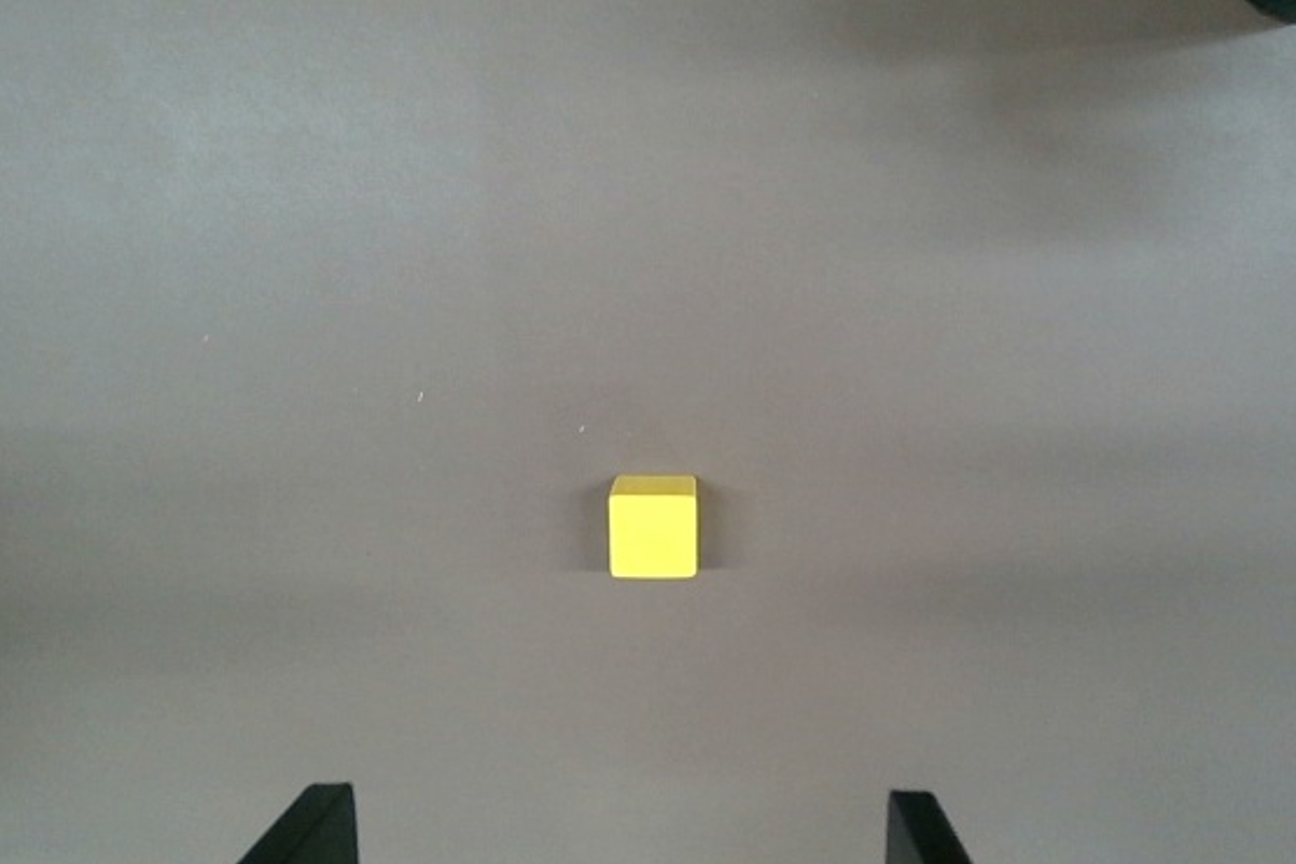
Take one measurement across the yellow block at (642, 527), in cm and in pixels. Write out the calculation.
Physical span ≈ 5.1 cm
Opposite edges: (608, 527), (699, 527)
Span in pixels = 699 - 608 = 91 px
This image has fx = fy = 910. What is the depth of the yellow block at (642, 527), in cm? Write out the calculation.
Distance = focal length * physical span / span in pixels = 910 * 5.1 / 91 = 51.0 cm
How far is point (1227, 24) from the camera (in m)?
0.49
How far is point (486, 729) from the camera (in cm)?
60.0
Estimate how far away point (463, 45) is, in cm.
49.5
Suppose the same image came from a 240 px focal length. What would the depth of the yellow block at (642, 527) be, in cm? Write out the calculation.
Distance = focal length * physical span / span in pixels = 240 * 5.1 / 91 = 13.5 cm
